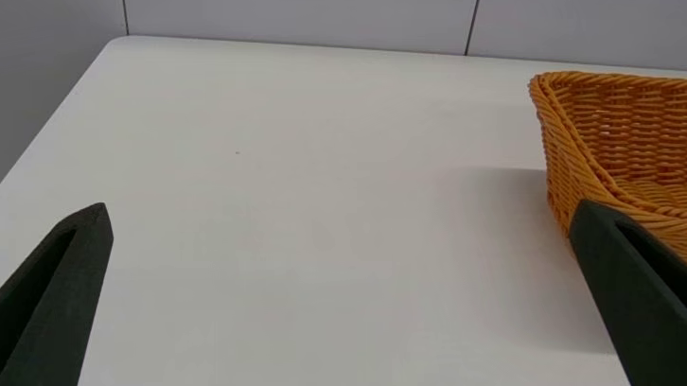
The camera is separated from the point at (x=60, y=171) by 18.6 in.
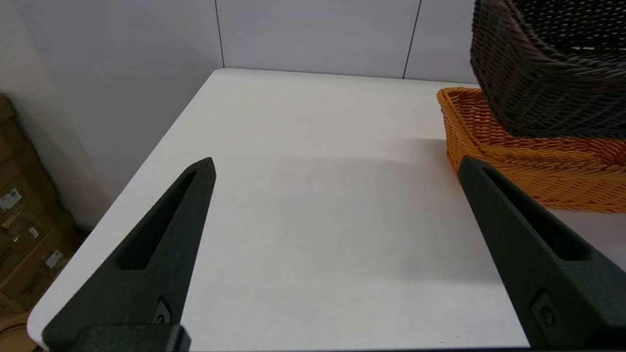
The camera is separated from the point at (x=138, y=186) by 15.7 in.
